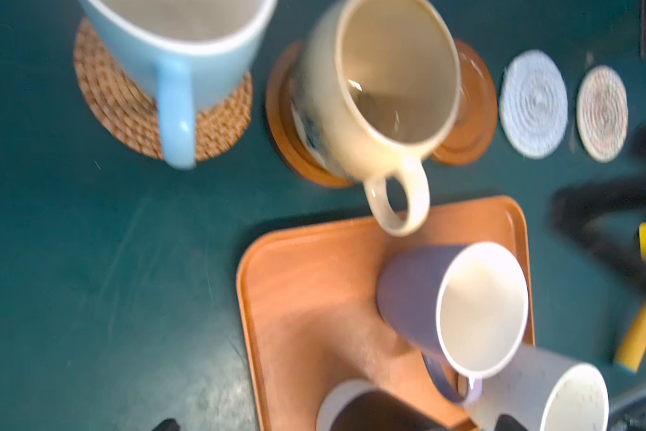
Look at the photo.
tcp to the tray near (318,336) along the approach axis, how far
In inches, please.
5.3 in
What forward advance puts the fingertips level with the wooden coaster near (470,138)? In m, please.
0.252 m
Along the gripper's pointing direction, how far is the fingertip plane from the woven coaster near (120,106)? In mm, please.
150 mm
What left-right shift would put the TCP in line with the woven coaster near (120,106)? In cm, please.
13.9 cm left
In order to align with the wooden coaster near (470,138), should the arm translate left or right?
right
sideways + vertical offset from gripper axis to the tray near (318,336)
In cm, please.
1.6 cm left and 10.1 cm down
